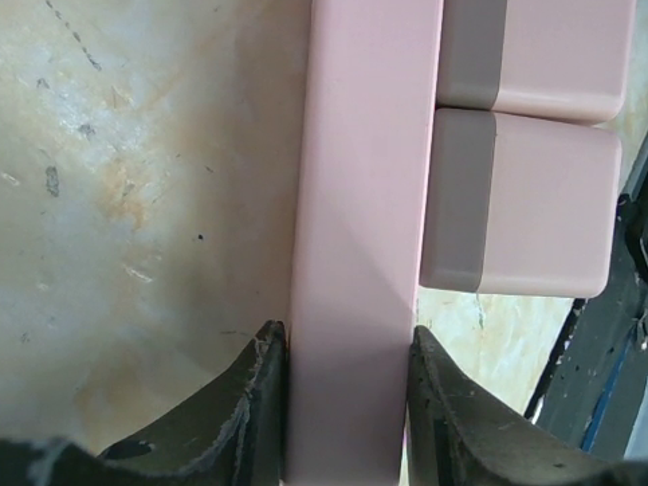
### Camera-to-surface at (448, 14) range, in centimetres?
12.5 centimetres

### Checking: how far is the surface at (357, 250) from my camera right now, in centimetres?
12.5 centimetres

### Camera-to-surface at (436, 281) range, in centimetres?
12.9 centimetres

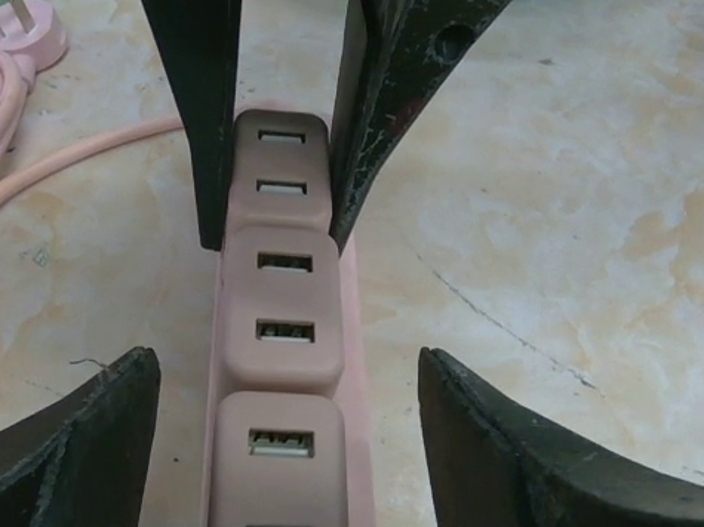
### Camera-to-surface at (681, 33) range, in centimetres?
33.9 centimetres

### Checking: how far is the surface at (531, 360) from my camera right now, in centimetres?
22.2 centimetres

### Camera-to-surface at (123, 216) range, in centimetres?
24.6 centimetres

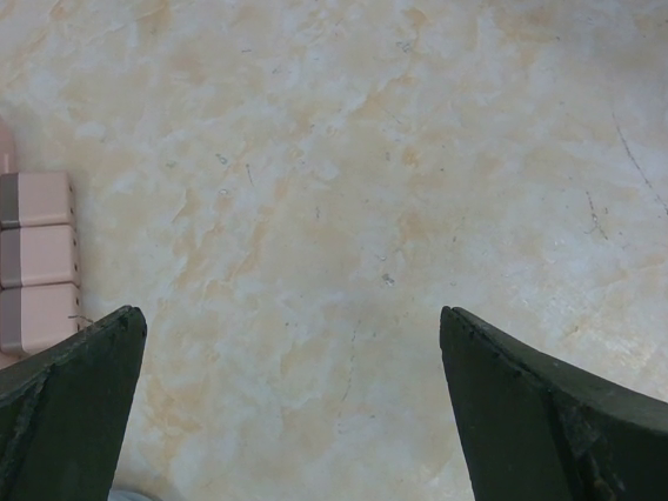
### Camera-to-surface at (650, 6) range, in centimetres?
36.2 centimetres

### Checking: how far is the surface at (276, 241) from my camera right now, in centimetres?
33.7 centimetres

### Camera-to-surface at (416, 27) range, in centimetres?
37.4 centimetres

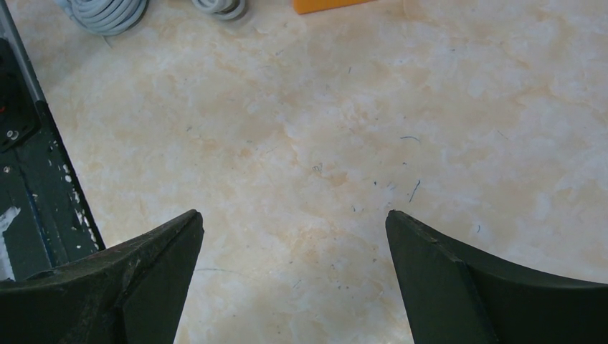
### Camera-to-surface at (72, 44) range, in centimetres?
46.6 centimetres

### Checking: how far is the surface at (279, 239) from my camera right now, in centimetres?
32.7 centimetres

### Camera-to-surface at (573, 77) range, in centimetres?
29.6 centimetres

